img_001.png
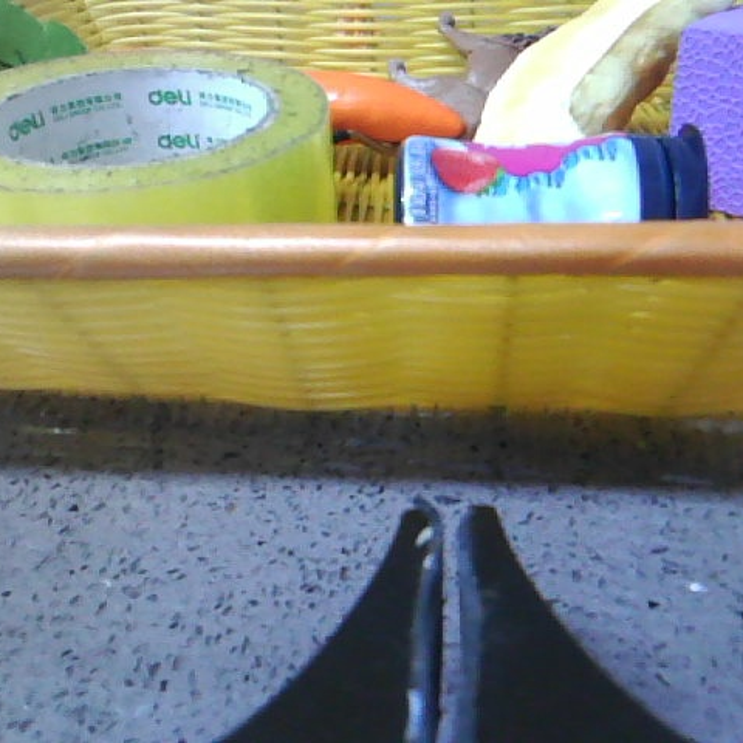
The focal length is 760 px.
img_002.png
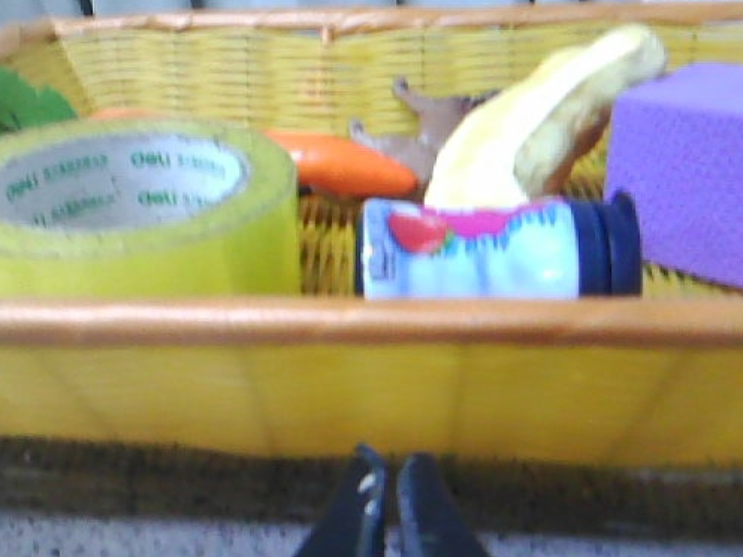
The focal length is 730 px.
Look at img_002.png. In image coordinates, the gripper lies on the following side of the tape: right.
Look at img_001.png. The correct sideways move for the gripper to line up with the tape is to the left.
